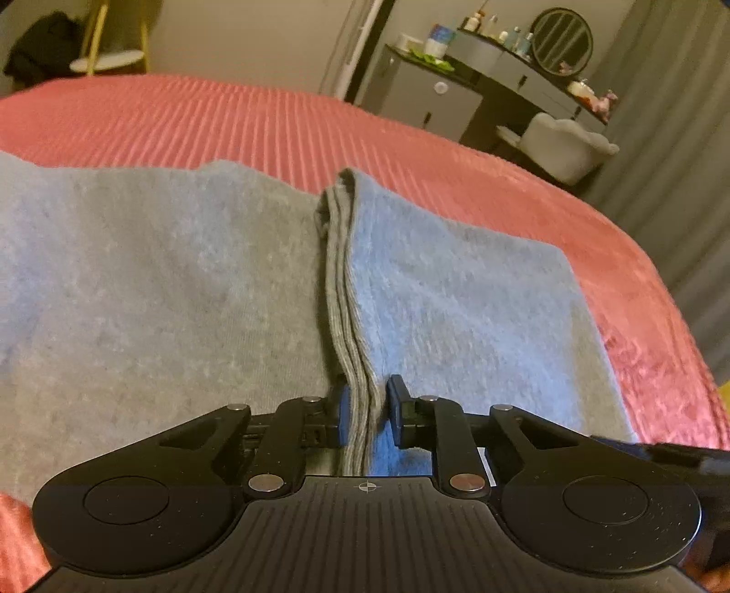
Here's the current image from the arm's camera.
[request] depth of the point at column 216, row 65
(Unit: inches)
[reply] About 49.1in from the camera.
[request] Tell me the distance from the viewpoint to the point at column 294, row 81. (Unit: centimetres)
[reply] Somewhere near 141.4cm.
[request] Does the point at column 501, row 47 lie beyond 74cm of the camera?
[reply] yes
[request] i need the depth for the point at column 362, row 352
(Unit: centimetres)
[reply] The depth is 15.9cm.
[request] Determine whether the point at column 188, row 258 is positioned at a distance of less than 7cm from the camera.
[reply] no
